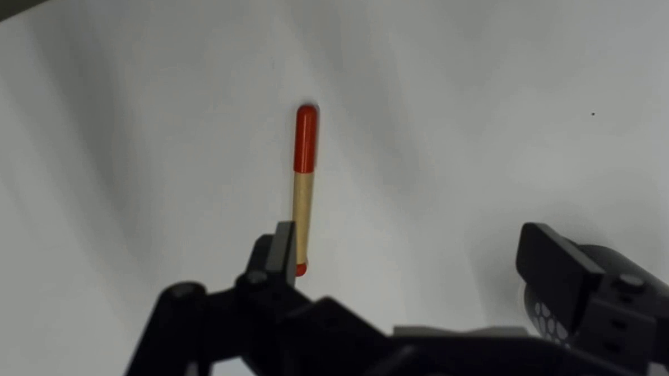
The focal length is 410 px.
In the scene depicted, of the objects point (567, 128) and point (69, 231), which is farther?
point (69, 231)

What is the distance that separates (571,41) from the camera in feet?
0.880

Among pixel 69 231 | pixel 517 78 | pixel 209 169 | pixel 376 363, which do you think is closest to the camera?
pixel 376 363

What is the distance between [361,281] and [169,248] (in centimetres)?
16.5

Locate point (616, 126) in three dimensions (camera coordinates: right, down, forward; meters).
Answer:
(0.189, -0.042, 0.279)

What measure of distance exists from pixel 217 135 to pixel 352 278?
156 millimetres

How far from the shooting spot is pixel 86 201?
34.5 centimetres

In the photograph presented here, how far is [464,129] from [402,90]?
52 mm

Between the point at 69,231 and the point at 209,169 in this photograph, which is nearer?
the point at 209,169

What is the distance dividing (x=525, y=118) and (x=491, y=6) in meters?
0.077

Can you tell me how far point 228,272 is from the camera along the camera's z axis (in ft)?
1.143

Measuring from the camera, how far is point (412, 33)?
0.911ft

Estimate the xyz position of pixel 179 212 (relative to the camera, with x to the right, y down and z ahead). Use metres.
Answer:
(-0.128, 0.020, 0.337)

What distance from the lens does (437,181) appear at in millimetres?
304

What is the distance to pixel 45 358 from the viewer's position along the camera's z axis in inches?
15.71

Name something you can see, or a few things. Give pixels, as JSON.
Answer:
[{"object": "mug", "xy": [551, 323]}]

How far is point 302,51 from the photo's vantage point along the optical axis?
29.0 centimetres

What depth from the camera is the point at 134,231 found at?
13.68 inches
